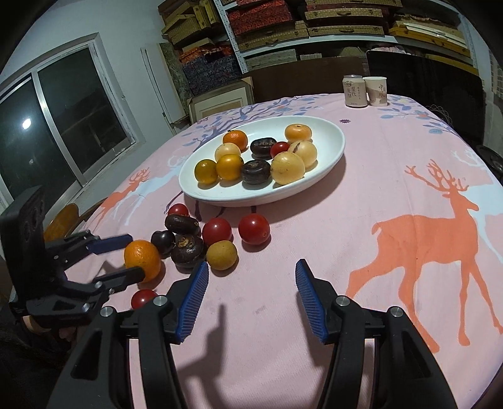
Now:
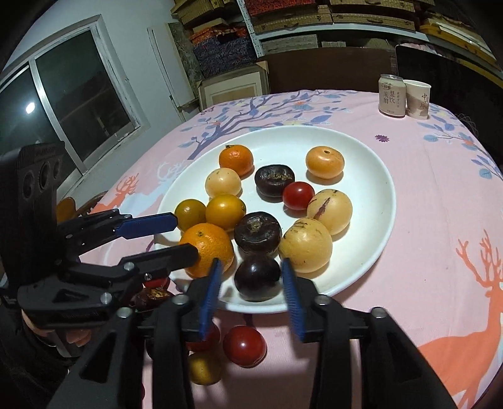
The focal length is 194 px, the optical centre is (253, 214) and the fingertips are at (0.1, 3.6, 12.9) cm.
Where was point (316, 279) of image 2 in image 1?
[294, 183]
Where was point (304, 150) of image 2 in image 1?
[283, 129]
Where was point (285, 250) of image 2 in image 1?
[274, 165]
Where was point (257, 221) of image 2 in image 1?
[254, 163]
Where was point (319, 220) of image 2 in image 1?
[294, 153]
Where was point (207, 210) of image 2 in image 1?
[217, 165]
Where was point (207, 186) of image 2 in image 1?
[216, 154]
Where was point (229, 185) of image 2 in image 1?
[232, 152]
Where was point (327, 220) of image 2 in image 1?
[300, 153]
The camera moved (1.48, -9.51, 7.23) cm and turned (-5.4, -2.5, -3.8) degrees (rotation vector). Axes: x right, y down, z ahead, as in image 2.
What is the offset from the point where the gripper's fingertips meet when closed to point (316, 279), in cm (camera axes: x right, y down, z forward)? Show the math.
In image 1: (294, 183)
Lens distortion: small
Corrected for the turn = (294, 183) rotated by (5.4, 2.5, 3.8) degrees = (306, 167)
Shift in y = 167 - 279 = -112 px
Pixels from centre = 167 - 214 = -47 px
Depth = (focal length * move down - pixels from centre * move ahead) / shift = (194 * (-9.51) - (-47) * 7.23) / (-112) = (-1844.94 - (-339.81)) / (-112) = -1505.13 / (-112) = 13.4 cm
Right of the camera ≈ 4.8 cm
Down from the camera ≈ 4.9 cm
From the fingertips = (right, down, depth) - fingertips = (4.8, 4.9, 13.4) - (0.1, 3.6, 12.9) = (4.7, 1.3, 0.5) cm
Would the fingertips close on that exact spot? maybe
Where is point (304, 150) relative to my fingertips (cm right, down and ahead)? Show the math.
In image 1: (283, 129)
Lens distortion: too large to triangulate
Estimated depth ≈ 25.4 cm
Right of the camera ≈ 7.1 cm
Down from the camera ≈ -8.9 cm
From the fingertips = (right, down, depth) - fingertips = (7.1, -8.9, 25.4) - (0.1, 3.6, 12.9) = (7.0, -12.5, 12.5) cm
Would the fingertips close on that exact spot? no
